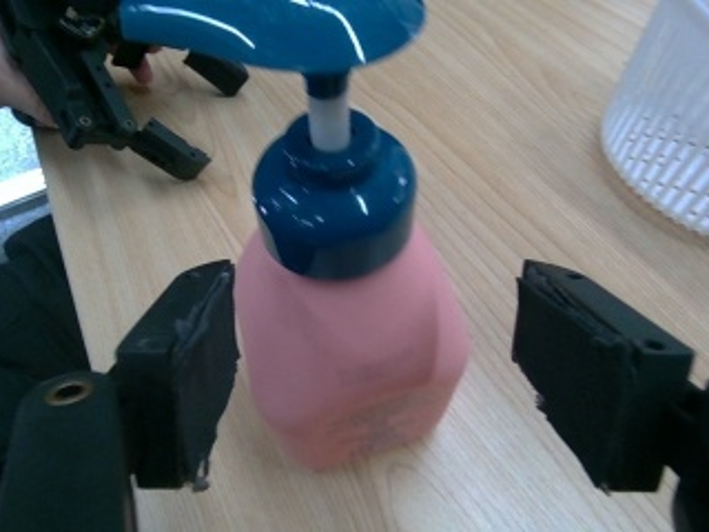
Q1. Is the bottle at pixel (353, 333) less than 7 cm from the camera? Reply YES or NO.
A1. NO

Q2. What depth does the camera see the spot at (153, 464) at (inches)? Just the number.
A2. 2.8

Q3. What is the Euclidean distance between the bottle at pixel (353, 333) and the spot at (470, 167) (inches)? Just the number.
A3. 7.9

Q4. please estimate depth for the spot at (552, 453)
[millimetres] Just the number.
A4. 195

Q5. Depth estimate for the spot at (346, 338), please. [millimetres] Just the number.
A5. 119

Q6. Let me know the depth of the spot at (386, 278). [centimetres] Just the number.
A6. 11.5

